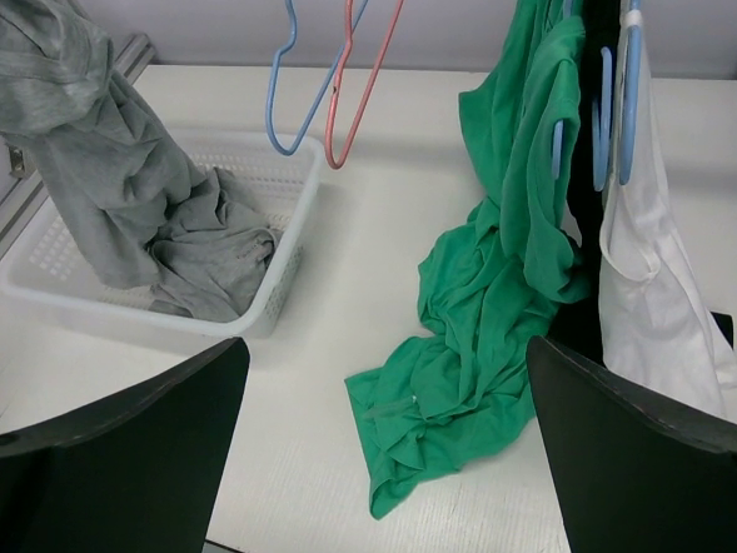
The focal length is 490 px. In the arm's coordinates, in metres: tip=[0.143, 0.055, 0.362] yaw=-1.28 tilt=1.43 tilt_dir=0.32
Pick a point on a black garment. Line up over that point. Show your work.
Black garment: at (576, 328)
Where the gripper would land: (453, 509)
Error right in the picture: about 0.123 m
Error up in the picture: about 0.140 m
Picture right, in the arm's axes = (cos(yaw), sin(yaw)) = (cos(-1.28), sin(-1.28)) = (0.287, -0.958)
Picture up, in the arm's axes = (-sin(yaw), cos(yaw)) = (0.958, 0.287)
Move = error right * picture right + error up * picture up = 0.123 * (0.287, -0.958) + 0.140 * (0.958, 0.287) = (0.169, -0.078) m
Goal = tip + move = (0.143, 0.055) + (0.169, -0.078) = (0.312, -0.023) m
Distance to move = sqrt(0.169^2 + (-0.078)^2) = 0.186 m
Already lined up (within 0.02 m)? 0.186 >= 0.02, so no
